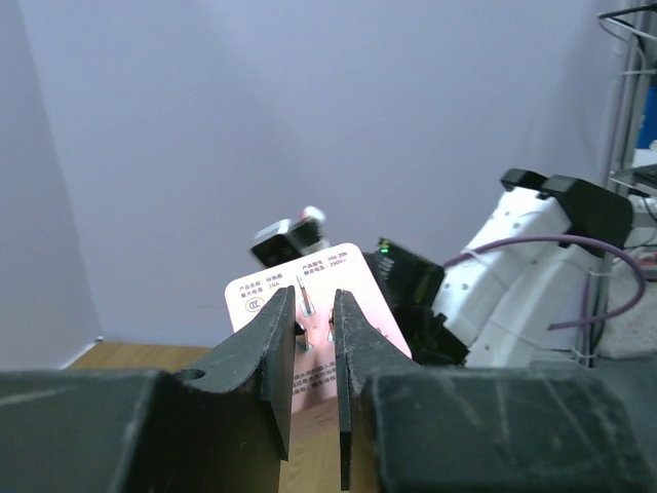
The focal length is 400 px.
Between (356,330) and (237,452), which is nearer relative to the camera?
(237,452)

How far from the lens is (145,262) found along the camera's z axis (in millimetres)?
861

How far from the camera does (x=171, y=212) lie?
2.678 ft

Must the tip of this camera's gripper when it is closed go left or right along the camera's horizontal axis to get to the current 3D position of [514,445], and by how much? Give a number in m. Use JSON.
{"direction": "right", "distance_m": 0.020}

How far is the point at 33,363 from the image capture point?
29.53 inches

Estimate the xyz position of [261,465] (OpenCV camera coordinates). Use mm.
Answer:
(-12, 36, 68)

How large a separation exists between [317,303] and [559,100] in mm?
704

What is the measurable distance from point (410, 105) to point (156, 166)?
19.66 inches

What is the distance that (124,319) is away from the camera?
35.95 inches

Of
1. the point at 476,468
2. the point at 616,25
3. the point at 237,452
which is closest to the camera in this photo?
the point at 476,468

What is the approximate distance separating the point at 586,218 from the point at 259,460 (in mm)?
443

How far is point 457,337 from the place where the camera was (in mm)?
404

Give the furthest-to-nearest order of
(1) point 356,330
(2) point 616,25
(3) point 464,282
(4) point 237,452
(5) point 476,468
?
(2) point 616,25
(3) point 464,282
(1) point 356,330
(4) point 237,452
(5) point 476,468

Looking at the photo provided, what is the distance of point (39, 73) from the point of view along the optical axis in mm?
754

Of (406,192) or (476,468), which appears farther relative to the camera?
(406,192)

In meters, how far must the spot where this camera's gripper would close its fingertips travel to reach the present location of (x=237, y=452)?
0.090

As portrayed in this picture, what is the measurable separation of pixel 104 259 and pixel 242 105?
0.459m

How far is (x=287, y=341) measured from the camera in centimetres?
10.8

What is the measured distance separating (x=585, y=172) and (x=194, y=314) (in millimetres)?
822

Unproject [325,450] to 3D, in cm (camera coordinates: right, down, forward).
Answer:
(-0.8, 29.0, 58.6)

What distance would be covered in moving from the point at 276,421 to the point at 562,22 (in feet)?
2.553

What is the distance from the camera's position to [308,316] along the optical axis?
0.493 feet

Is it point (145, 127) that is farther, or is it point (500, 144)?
point (145, 127)

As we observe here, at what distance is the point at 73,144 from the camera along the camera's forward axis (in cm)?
79.6

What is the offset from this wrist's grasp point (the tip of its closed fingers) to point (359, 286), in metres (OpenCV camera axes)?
(0.017, -0.003, 0.009)

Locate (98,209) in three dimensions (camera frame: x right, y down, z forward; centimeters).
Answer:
(-48.9, -9.1, 83.4)

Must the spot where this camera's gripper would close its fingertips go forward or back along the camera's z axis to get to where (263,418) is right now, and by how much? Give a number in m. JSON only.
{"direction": "back", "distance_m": 0.076}
